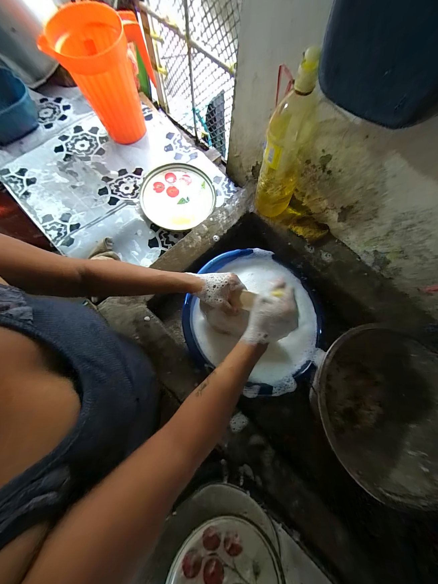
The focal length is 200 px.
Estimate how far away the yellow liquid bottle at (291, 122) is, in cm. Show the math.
Edges: (316, 47), (262, 217)
True span ≈ 37.5 cm
Span in pixels = √((316 - 262)² + (217 - 47)²) = 178 px
Distance from the camera = focal length × true span / span in pixels = 200 × 37.5 / 178 = 42.1 cm
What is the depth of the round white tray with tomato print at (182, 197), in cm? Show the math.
Edges: (138, 196), (216, 196)
True span ≈ 22.9 cm
Span in pixels = 216 - 138 = 78 px
Distance from the camera = focal length × true span / span in pixels = 200 × 22.9 / 78 = 58.7 cm
